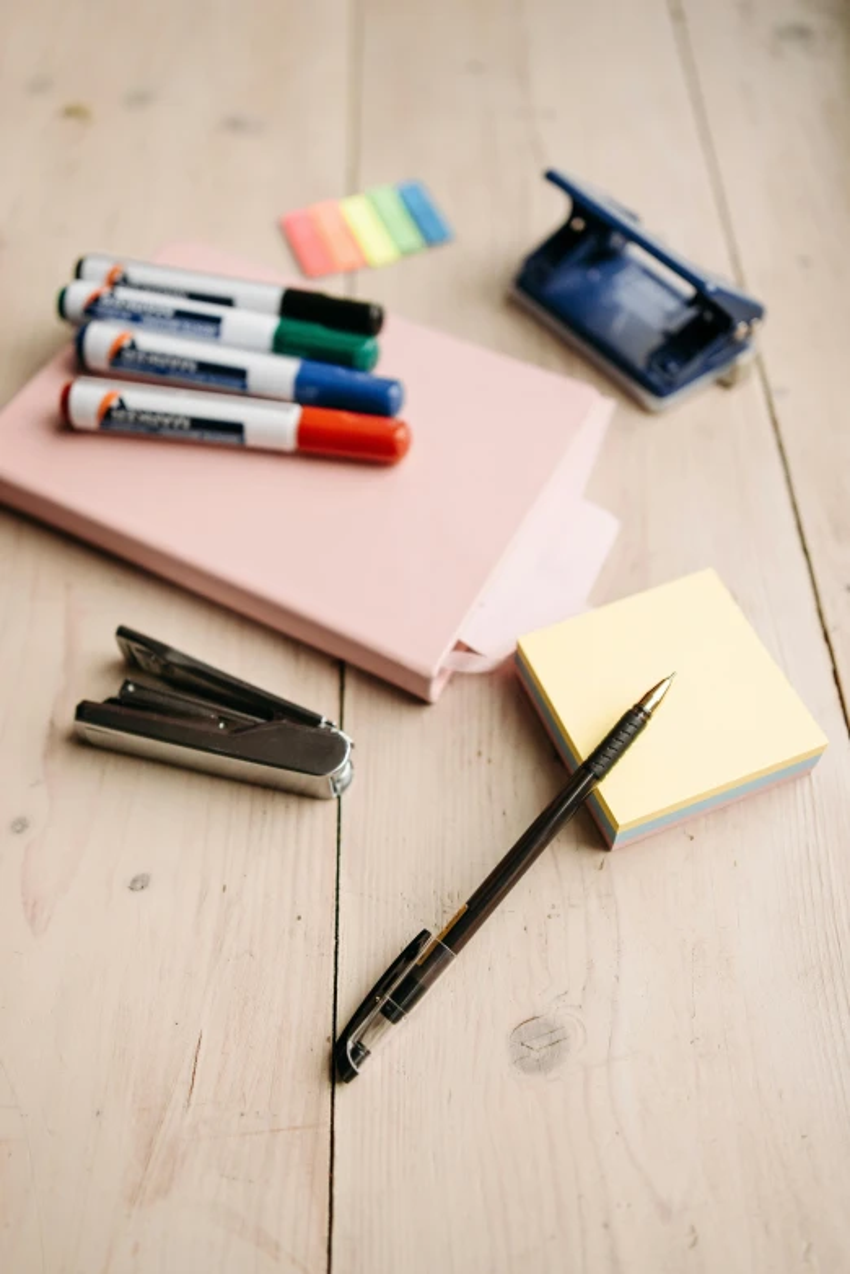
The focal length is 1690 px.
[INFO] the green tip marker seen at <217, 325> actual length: 0.120 meters.
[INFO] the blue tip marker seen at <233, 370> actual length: 0.122 meters.
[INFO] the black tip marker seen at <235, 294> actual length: 0.117 meters.
